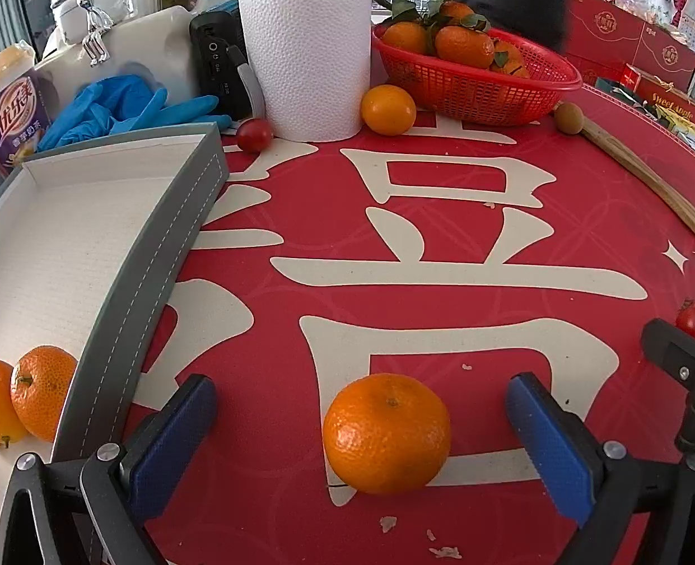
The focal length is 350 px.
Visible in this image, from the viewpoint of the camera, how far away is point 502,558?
0.074 meters

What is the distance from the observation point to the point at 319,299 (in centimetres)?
13.3

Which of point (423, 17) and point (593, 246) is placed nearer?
point (593, 246)

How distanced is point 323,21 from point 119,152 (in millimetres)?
143

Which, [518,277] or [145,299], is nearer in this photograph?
[145,299]

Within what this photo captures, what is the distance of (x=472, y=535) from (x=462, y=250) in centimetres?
11.4

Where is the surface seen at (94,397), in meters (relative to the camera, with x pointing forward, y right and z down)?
(0.083, -0.081, 0.036)

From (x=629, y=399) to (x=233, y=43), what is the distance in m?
0.284

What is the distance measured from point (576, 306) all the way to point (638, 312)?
4.0cm

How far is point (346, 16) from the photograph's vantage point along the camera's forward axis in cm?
14.3

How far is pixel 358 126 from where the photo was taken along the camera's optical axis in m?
0.198

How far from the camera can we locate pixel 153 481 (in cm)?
6.4

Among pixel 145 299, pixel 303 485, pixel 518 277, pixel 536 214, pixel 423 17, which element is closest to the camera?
pixel 303 485

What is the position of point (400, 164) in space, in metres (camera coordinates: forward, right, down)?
(0.183, 0.029, -0.066)

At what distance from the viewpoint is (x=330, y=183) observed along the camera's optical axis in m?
0.174

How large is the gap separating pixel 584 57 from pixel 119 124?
1456mm

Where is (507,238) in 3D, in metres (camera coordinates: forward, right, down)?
(0.149, 0.075, -0.021)

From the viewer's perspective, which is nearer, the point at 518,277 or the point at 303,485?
the point at 303,485

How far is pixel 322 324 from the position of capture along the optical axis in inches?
5.00

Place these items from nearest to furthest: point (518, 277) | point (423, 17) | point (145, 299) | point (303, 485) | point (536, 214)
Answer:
point (303, 485)
point (145, 299)
point (518, 277)
point (536, 214)
point (423, 17)

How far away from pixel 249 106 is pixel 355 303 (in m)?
0.168

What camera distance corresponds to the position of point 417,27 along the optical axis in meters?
0.189

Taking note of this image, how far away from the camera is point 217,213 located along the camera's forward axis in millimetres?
165
